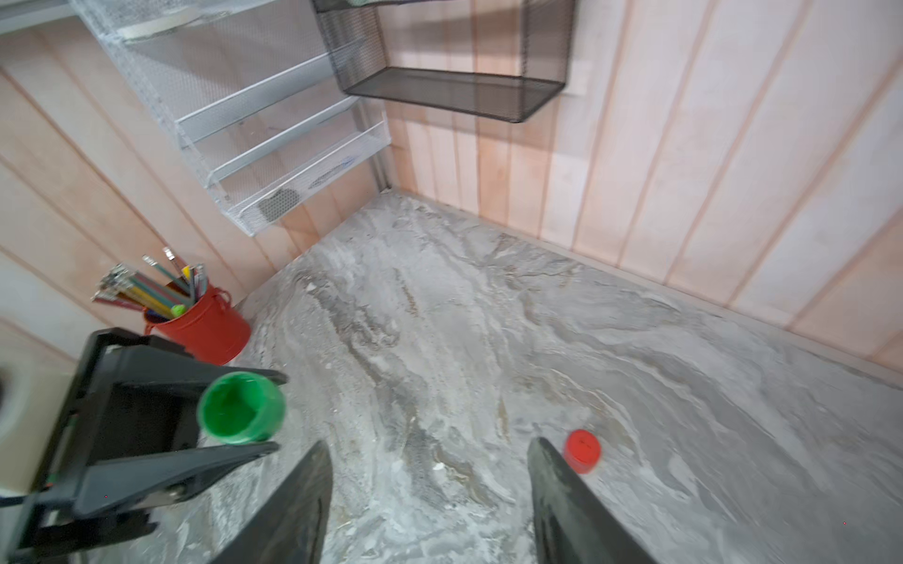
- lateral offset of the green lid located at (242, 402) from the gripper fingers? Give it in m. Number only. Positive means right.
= -0.105
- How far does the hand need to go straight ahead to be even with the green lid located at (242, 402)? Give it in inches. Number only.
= 2.4
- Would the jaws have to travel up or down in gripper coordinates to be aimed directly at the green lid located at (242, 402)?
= down
